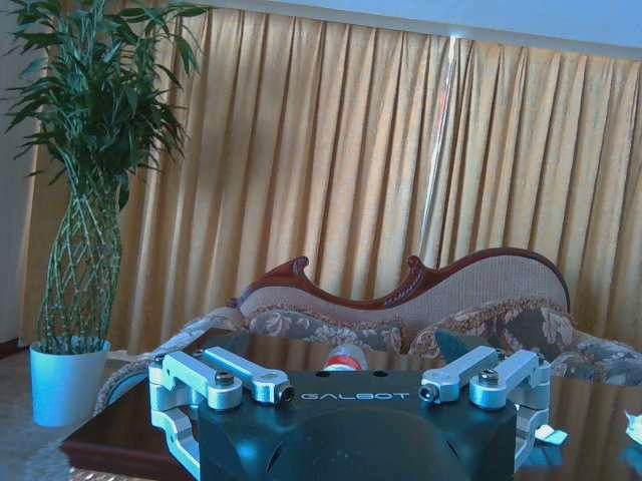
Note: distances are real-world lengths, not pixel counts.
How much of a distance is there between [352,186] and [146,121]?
122.8cm

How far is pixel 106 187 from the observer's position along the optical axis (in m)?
1.862

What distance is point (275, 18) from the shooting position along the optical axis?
2.467 meters

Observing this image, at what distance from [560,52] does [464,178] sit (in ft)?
3.287

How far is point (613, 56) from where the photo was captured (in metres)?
2.463

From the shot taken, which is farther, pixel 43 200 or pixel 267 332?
pixel 43 200

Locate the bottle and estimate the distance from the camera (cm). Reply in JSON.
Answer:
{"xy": [343, 359], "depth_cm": 55.7}

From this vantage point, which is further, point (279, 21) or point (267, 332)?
point (279, 21)

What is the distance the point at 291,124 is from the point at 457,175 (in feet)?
3.629

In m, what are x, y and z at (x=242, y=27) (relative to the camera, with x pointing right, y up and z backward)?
(-0.502, 1.377, -2.471)

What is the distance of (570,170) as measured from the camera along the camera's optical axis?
249.5cm

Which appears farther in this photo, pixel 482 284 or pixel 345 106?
pixel 345 106

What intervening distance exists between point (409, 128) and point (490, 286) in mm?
1123

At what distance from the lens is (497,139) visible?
251.2cm

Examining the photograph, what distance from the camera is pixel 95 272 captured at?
5.981 ft

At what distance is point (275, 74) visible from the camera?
8.146 ft

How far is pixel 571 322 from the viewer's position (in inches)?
67.84

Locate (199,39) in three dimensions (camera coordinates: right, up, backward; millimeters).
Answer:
(-775, 1304, -2474)
